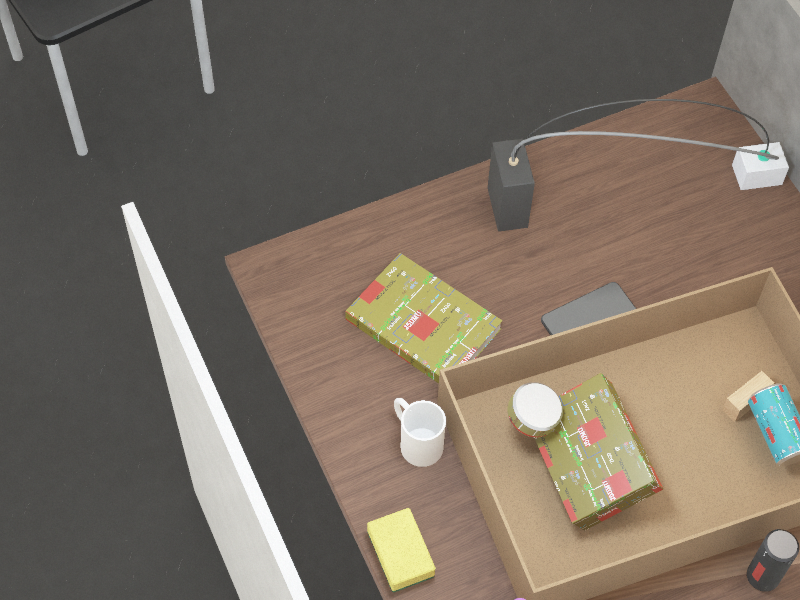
Input: Compare the depth of the can at <778, 422> and the spot at pixel <58, 172>; which is closer to the camera?
Output: the can at <778, 422>
Input: Depth to the spot at pixel <262, 111>, please. Report lengths in feet.
Output: 13.1 ft
Input: Give the depth of the phone at <588, 309> relative to the camera. Report lengths in feet.
Output: 8.6 ft
Input: Find the depth of the book at <422, 318>. Report lengths in feet.
Output: 8.4 ft
